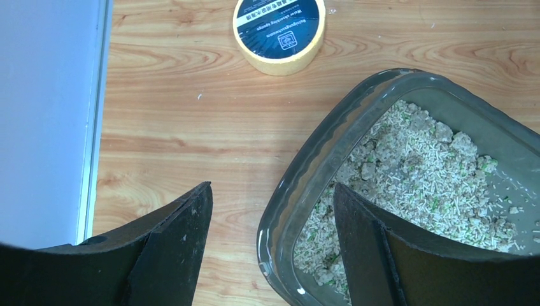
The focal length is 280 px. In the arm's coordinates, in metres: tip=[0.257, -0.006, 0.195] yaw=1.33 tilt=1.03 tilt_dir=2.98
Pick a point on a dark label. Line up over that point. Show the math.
Dark label: pixel (276, 22)
Where the gripper would land: (285, 189)
Gap right in the picture ~ -0.015 m
Gap up in the picture ~ 0.187 m
Picture right, in the arm's axes = (cos(yaw), sin(yaw)) = (cos(1.33), sin(1.33)) = (0.238, 0.971)
Picture up, in the arm's axes = (-sin(yaw), cos(yaw)) = (-0.971, 0.238)
Move = gap right * picture right + gap up * picture up = -0.015 * (0.238, 0.971) + 0.187 * (-0.971, 0.238) = (-0.185, 0.030) m
Goal = tip + move = (0.257, -0.006) + (-0.185, 0.030) = (0.072, 0.024) m
Distance to move = sqrt((-0.185)**2 + 0.030**2) = 0.187 m
Lined up before moving (within 0.02 m)? 0.187 >= 0.02, so no
